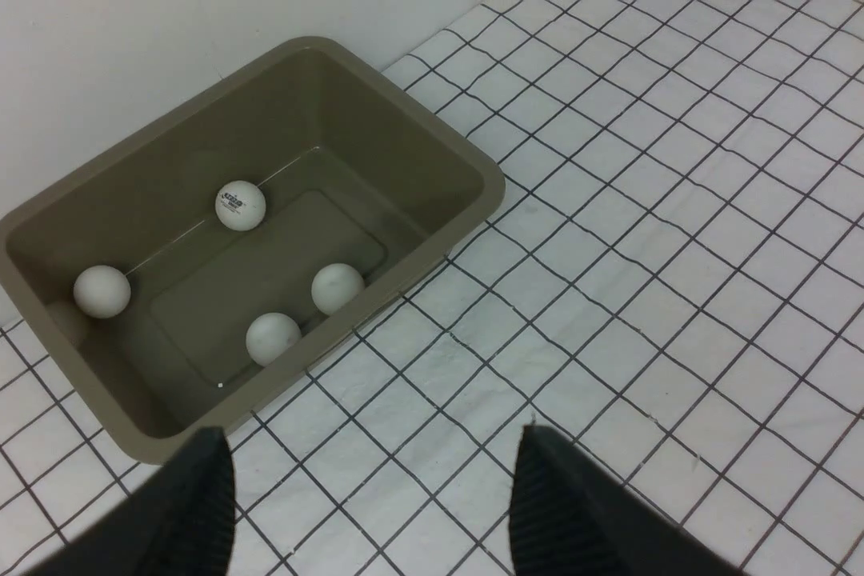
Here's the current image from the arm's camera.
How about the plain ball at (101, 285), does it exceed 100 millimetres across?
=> Nope.
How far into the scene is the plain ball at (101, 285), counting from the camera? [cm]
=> 53.9
